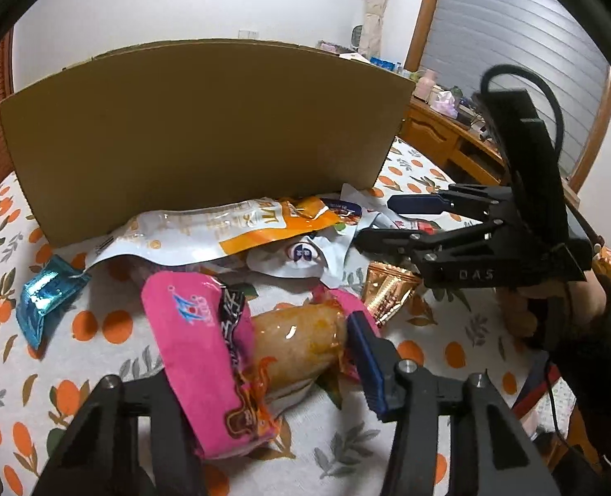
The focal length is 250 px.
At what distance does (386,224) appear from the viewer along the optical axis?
195 millimetres

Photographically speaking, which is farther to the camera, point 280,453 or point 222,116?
point 222,116

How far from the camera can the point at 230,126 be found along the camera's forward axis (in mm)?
139

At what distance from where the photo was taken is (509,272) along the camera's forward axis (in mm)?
104

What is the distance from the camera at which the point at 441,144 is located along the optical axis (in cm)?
114.4

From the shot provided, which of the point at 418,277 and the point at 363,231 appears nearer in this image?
the point at 418,277

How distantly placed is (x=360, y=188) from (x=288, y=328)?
18.9cm

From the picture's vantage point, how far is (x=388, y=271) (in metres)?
0.150

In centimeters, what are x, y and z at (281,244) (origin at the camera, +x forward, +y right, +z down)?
(14.9, -1.4, -0.2)

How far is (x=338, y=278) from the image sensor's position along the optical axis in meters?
0.148

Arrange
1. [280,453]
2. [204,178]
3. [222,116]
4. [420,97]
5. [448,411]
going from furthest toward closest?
[420,97]
[204,178]
[222,116]
[280,453]
[448,411]

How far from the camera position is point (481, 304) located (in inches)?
7.09

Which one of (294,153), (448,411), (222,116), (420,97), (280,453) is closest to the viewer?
(448,411)

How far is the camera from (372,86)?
6.27 inches

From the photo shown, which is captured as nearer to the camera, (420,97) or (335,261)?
(335,261)

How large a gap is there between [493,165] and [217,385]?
1463mm

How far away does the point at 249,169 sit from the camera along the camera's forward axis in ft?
0.567

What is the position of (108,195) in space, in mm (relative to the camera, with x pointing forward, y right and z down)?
(126, -128, -36)

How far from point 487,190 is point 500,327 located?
0.396 feet

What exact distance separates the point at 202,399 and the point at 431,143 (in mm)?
1495

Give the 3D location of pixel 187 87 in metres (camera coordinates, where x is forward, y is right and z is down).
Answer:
(0.107, -0.063, -0.088)

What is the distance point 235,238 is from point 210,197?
5.9cm

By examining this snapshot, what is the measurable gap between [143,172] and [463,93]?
6.355 feet
